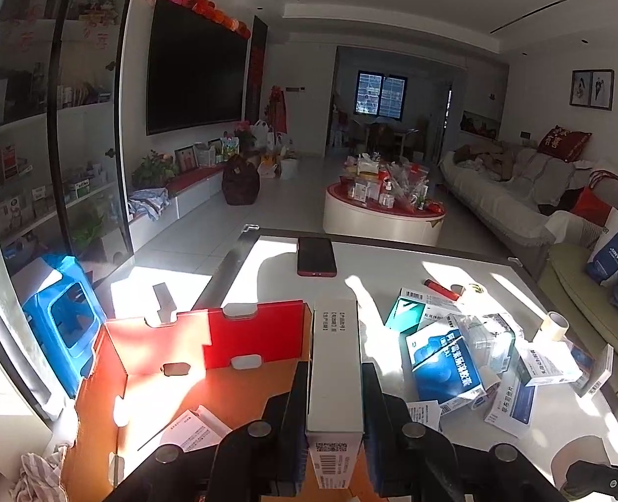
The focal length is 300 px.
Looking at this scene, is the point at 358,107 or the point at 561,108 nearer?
the point at 561,108

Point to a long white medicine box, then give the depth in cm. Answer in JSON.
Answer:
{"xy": [335, 371], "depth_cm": 9.1}

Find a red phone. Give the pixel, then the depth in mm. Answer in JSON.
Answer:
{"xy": [316, 256], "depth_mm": 622}

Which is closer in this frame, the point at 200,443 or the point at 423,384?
the point at 200,443

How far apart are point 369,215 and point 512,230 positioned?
111.1 centimetres

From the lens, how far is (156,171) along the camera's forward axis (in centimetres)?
185.0

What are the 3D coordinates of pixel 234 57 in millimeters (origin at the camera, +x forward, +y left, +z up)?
(2798, 847, 2169)

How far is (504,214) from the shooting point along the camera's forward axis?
1.961 meters

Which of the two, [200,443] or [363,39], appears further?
[363,39]

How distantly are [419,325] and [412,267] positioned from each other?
0.234 m

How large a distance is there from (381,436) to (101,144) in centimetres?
178.5

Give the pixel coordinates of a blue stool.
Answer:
(66,317)

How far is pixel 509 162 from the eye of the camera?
2850 millimetres

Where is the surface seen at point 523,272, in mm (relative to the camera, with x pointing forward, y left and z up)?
(666, -574, -39)

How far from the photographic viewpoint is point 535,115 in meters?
2.671

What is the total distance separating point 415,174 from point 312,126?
397.8 cm

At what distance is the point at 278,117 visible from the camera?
3.984 metres

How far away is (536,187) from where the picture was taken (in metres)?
2.239

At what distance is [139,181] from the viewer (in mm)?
1777

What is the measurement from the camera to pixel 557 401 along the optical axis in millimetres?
292
